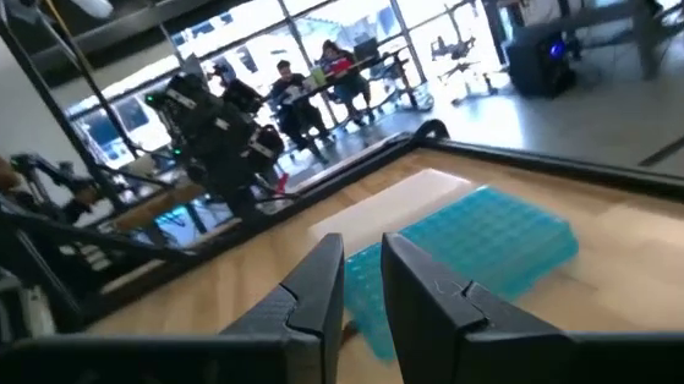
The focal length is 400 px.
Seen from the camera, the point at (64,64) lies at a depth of 368.9cm.
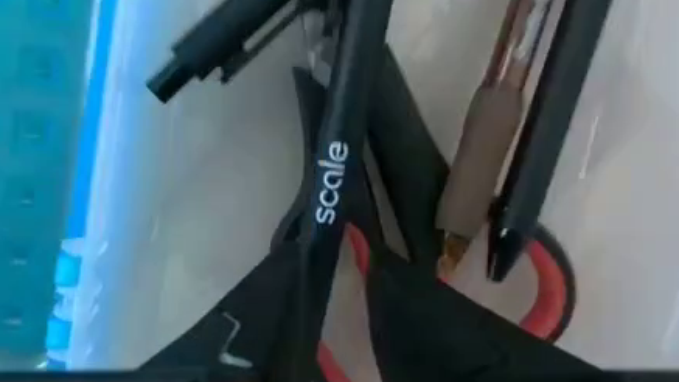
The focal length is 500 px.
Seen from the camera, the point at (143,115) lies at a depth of 12.6cm.
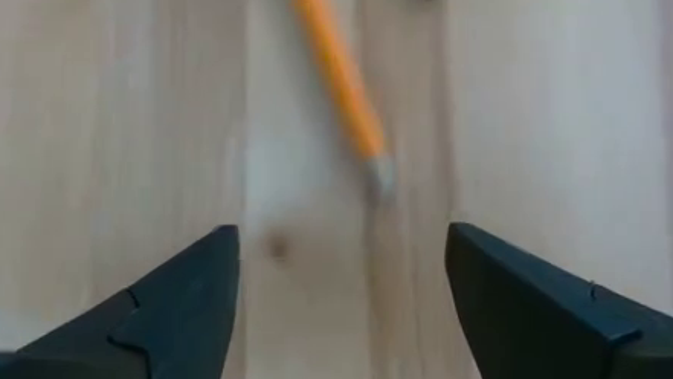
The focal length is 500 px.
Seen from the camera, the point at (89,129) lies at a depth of 13.4cm.
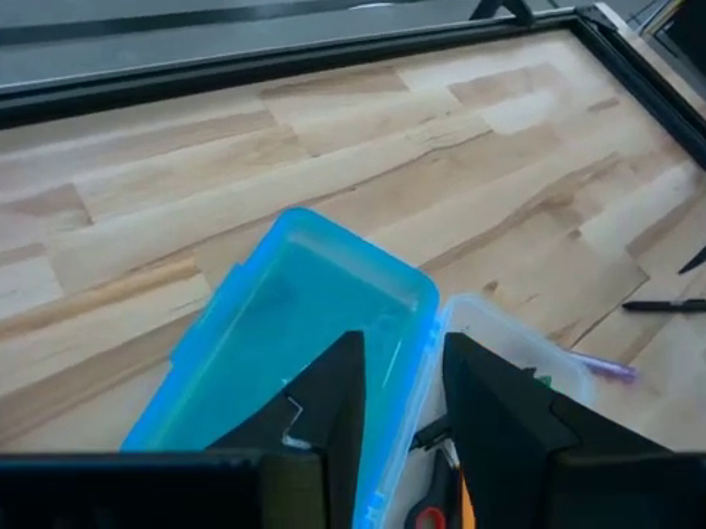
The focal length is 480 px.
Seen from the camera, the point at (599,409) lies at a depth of 36.6cm.
